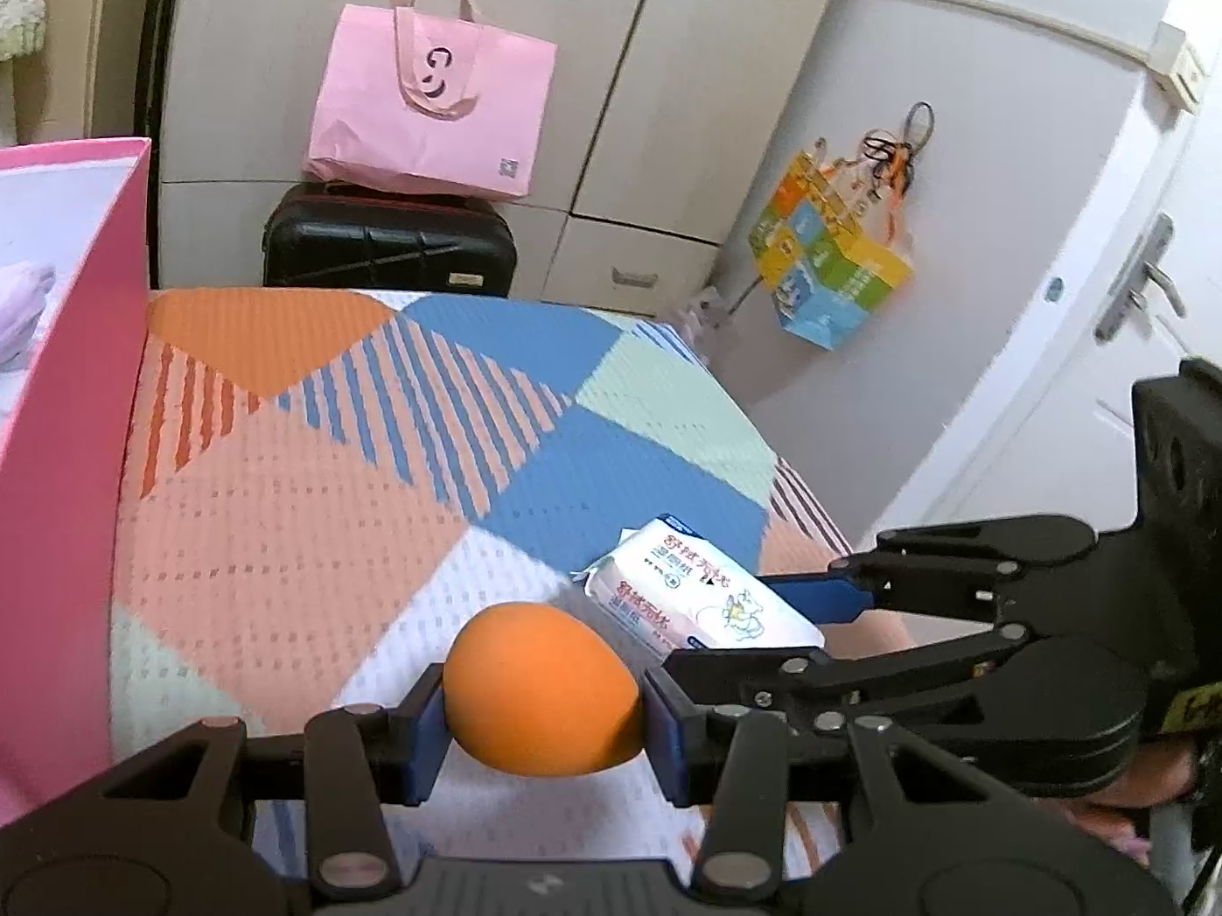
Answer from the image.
Can you estimate how wide the orange foam egg actually is, in inches? Leave out the unit. 1.6
How far into the scene is the orange foam egg, counting from the camera, in inches? Leave out the unit. 5.1
